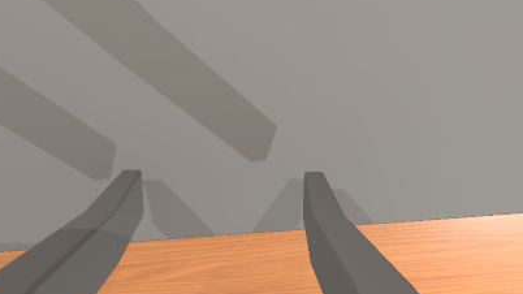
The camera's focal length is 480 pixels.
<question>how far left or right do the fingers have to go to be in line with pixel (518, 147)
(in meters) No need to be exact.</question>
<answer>It's 0.09 m right.</answer>
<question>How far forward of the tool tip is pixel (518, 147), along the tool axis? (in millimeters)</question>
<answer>Around 13 mm to go.</answer>
